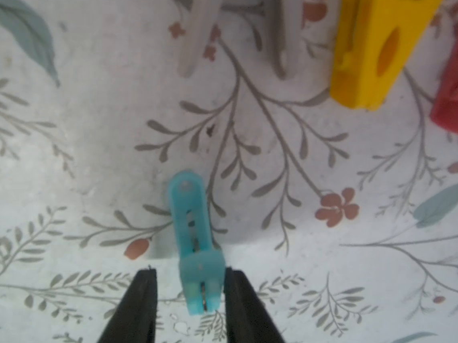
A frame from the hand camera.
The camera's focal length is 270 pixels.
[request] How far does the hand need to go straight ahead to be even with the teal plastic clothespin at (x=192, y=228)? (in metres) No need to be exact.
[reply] Roughly 0.01 m ahead of the tips.
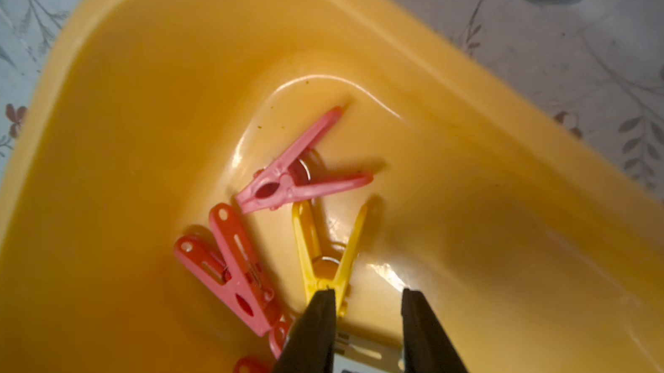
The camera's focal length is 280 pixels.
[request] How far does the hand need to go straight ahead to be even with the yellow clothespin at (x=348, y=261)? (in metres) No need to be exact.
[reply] Roughly 0.02 m ahead of the tips.
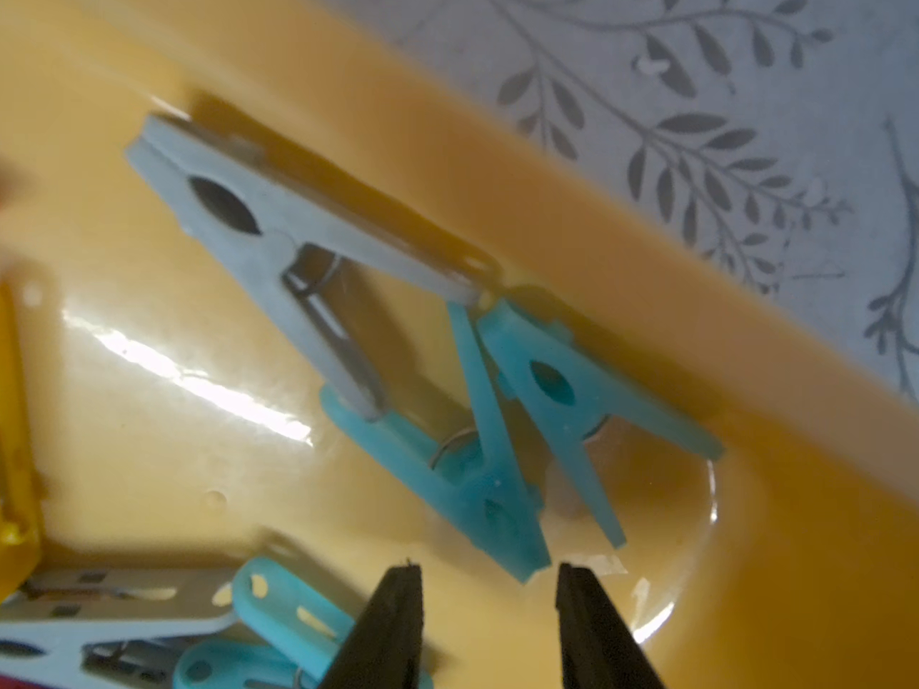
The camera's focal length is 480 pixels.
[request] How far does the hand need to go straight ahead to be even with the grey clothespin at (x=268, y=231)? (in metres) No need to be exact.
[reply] Roughly 0.01 m ahead of the tips.
